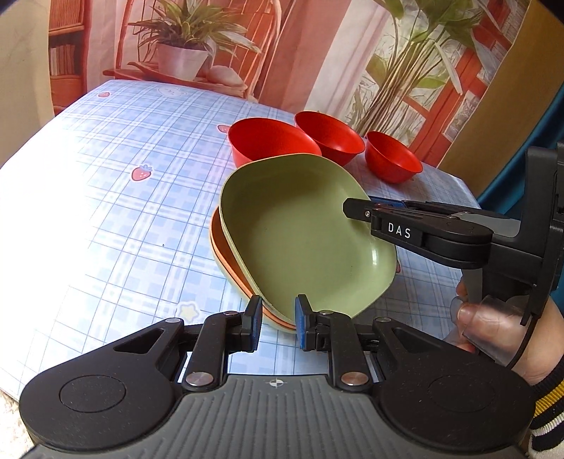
Operator: Does the gap between the lens and the green plate near 302,232 exceed 10 centimeters? Return a boolean.
Robot: true
Operator: How far is the green plate near 302,232 from the surface at 210,120 in cm? Just the number.
Robot: 26.5
Operator: How far does the checked tablecloth near 123,219 lie from the point of view of this shot in cm? Just the number.
Robot: 22.4
Operator: Compared with the surface at 112,414, is the surface at 301,59 farther from the camera? Return a boolean.
Robot: true
Operator: Is the surface at 361,341 nearer the camera than the surface at 238,117, or is it the reverse?
Robot: surface at 361,341
